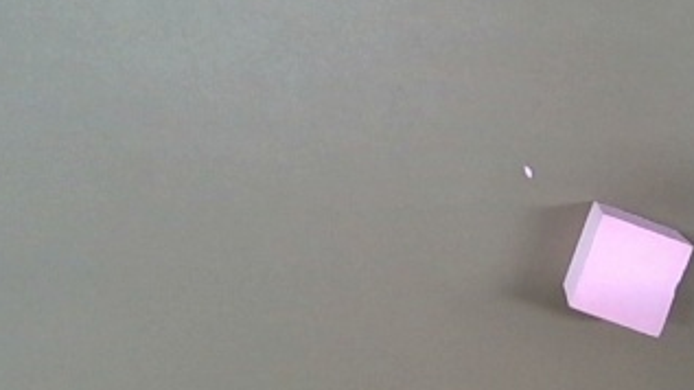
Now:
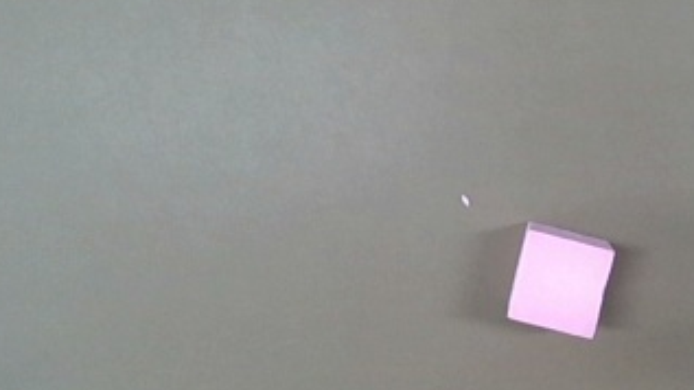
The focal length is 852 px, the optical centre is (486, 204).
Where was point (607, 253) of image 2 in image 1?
[684, 247]
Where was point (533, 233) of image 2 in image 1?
[603, 216]
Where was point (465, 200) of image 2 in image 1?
[527, 171]
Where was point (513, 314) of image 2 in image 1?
[574, 303]
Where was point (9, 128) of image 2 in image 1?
[24, 41]
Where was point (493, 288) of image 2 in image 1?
[551, 270]
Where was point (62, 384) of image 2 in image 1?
[65, 330]
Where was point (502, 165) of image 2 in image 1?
[573, 137]
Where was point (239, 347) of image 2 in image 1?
[265, 308]
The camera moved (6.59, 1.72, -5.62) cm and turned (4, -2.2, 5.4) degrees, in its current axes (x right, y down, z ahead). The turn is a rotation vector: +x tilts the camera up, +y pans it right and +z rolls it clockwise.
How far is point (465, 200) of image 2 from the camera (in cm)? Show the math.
Match in image 1: (527, 171)
Lens distortion: small
With the camera's turn undone = (527, 171) rotated by (-4, 2.2, -5.4) degrees = (559, 225)
Parallax in x = 559 - 465 = 94 px
Pixels from centre = 559 - 486 = 73 px
Depth = (focal length * move right - pixels from centre * move ahead) / parallax = (852 * 6.59 - 73 * (-5.62)) / 94 = (5614.68 - (-410.26)) / 94 = 6024.94 / 94 = 64.1 cm
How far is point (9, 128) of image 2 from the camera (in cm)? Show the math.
Match in image 1: (24, 41)
Lens distortion: small
With the camera's turn undone = (24, 41) rotated by (-4, 2.2, -5.4) degrees = (59, 146)
Parallax in x = 59 - 9 = 50 px
Pixels from centre = 59 - 486 = -427 px
Depth = (focal length * move right - pixels from centre * move ahead) / parallax = (852 * 6.59 - (-427) * (-5.62)) / 50 = (5614.68 - 2399.74) / 50 = 3214.94 / 50 = 64.3 cm
